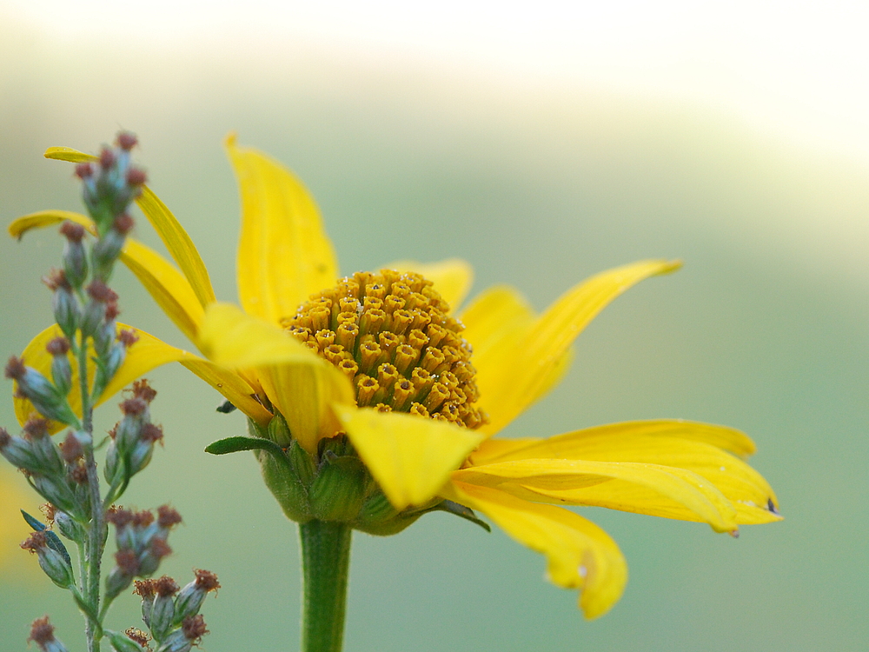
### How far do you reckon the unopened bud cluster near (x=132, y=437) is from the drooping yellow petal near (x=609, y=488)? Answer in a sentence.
They're about 0.035 m apart.

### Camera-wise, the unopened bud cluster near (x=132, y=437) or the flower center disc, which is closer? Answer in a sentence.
The unopened bud cluster is closer to the camera.

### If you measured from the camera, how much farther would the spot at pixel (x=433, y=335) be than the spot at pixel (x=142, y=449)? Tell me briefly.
About 0.025 m further away.

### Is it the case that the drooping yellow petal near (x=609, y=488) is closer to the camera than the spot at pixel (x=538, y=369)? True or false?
true

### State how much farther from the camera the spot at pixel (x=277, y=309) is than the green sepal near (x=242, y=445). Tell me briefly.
Looks like 0.025 m.

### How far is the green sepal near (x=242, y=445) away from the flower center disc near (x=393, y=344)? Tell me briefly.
About 0.016 m.

